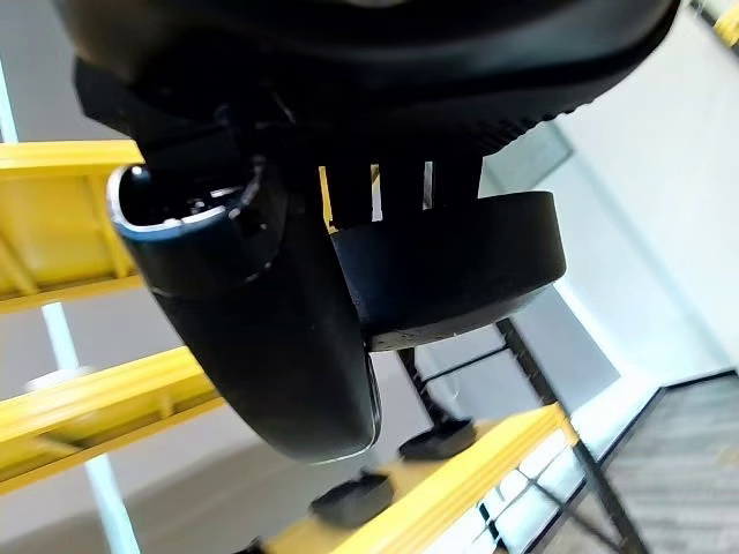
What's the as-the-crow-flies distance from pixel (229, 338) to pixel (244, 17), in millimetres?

50

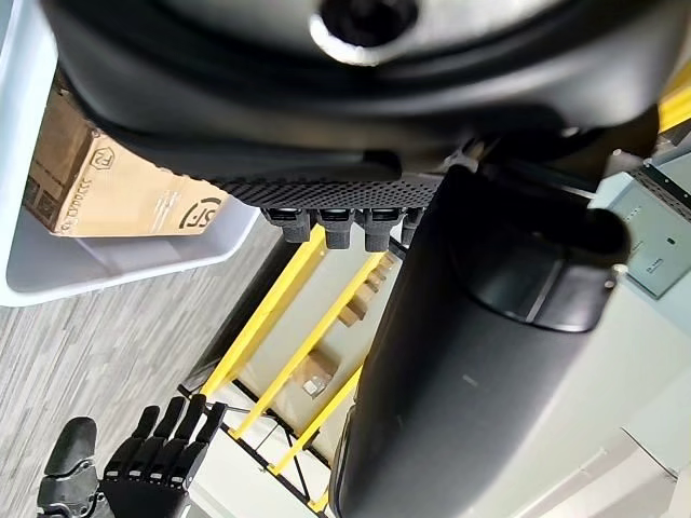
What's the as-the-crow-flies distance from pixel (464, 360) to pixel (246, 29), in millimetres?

57

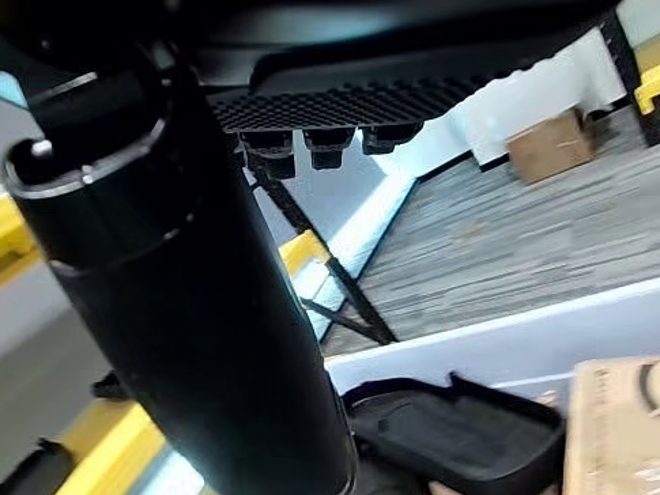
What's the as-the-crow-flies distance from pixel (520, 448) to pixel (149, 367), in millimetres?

461

